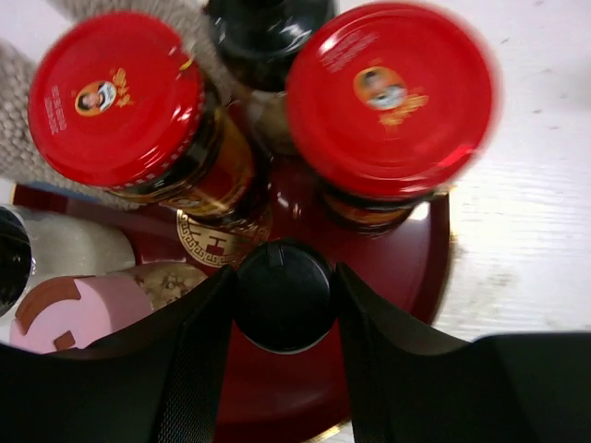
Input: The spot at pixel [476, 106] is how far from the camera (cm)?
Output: 11.0 centimeters
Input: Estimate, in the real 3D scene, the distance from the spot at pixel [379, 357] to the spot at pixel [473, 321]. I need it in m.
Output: 0.189 meters
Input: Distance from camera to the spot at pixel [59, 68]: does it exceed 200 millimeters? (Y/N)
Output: N
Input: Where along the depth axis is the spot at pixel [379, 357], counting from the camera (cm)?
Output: 7.0 centimeters
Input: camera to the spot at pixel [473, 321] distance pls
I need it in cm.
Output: 22.9 centimeters
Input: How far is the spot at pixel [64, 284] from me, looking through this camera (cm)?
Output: 15.0 centimeters
